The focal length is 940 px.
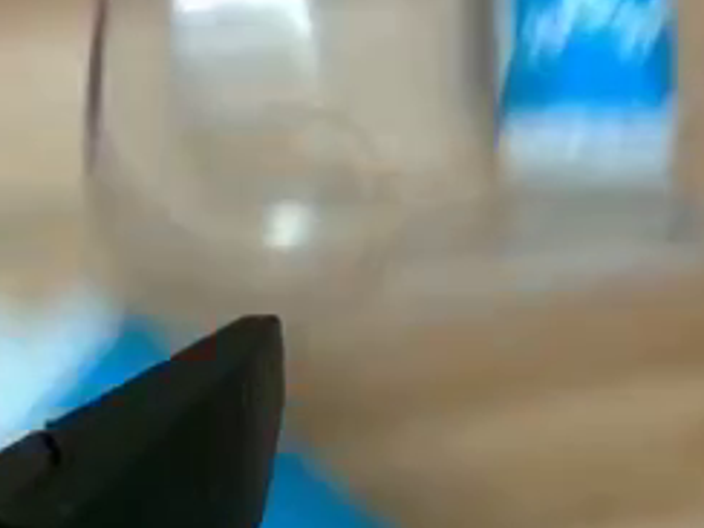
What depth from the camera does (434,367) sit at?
28.5 cm

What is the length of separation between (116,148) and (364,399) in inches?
4.01

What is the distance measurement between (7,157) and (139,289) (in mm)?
51

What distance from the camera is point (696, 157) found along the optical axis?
0.287m

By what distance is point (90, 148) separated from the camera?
0.267 m

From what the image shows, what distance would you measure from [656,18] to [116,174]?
0.501 ft

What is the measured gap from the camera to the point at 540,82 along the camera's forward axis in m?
0.229

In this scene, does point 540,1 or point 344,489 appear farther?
point 344,489

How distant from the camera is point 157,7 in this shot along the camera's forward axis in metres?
0.264

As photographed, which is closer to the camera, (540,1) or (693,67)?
(540,1)

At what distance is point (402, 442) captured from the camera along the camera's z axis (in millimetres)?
287

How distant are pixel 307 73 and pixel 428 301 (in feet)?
0.251

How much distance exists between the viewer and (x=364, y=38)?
0.891 ft

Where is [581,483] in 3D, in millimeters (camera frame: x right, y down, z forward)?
(73, 69, 295)

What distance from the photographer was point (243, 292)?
10.89 inches

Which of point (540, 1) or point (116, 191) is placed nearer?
point (540, 1)

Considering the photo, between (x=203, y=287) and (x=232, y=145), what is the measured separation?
0.136ft

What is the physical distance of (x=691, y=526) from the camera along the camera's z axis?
30.1cm

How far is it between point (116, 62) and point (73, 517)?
0.218 m

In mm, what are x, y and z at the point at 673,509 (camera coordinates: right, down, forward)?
(105, 80, 300)

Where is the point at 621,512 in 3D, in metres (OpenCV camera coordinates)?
(0.087, 0.079, 0.298)
